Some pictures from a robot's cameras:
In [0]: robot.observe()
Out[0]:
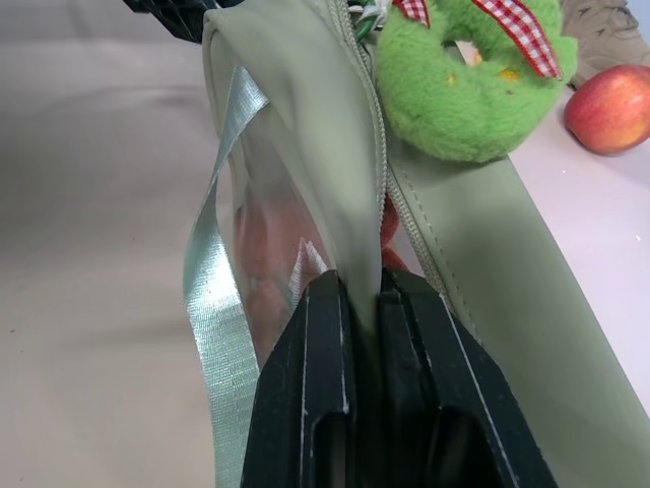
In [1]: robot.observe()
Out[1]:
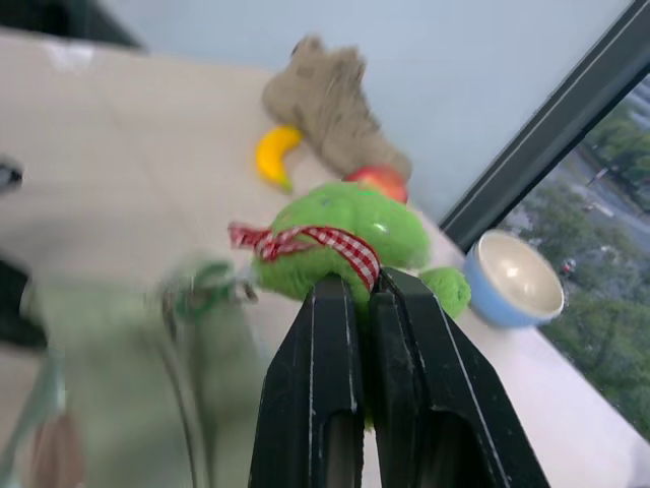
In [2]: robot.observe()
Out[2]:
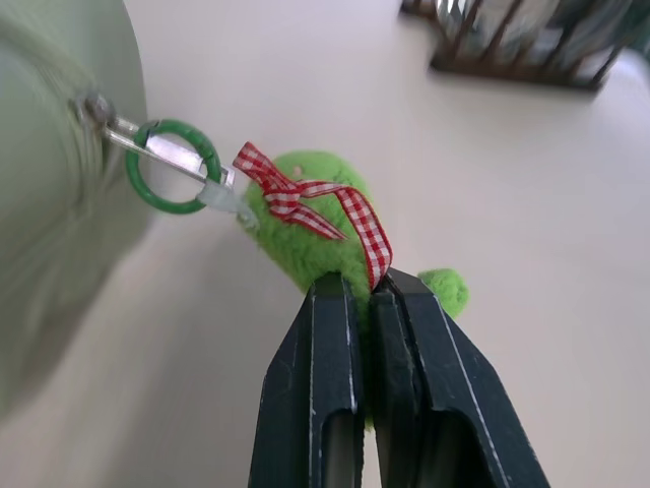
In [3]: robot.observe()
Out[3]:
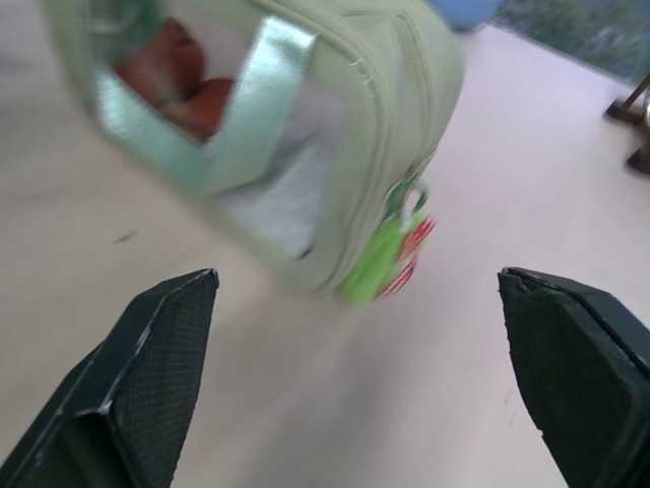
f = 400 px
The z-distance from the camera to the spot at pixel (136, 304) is 7.4 cm.
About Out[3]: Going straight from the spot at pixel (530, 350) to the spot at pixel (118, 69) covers 26.8 cm.
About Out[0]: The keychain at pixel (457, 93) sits 10.3 cm from the camera.
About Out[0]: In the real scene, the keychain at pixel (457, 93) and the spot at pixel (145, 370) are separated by 18.7 cm, point to point.
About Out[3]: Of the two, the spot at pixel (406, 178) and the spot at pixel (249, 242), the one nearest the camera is the spot at pixel (406, 178).
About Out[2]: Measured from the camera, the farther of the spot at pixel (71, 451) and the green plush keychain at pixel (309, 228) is the spot at pixel (71, 451).
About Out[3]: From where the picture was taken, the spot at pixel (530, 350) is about 8.5 cm away.
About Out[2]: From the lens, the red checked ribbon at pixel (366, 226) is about 9.2 cm away.
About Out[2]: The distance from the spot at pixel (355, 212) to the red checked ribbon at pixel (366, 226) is 0.4 cm.
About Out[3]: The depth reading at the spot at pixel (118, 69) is 24.5 cm.
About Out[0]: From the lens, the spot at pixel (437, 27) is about 11.1 cm away.
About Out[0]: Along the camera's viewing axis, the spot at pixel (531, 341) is 9.3 cm out.
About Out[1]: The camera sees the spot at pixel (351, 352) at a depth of 6.3 cm.
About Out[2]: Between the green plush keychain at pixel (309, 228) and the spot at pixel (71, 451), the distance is 13.6 cm.
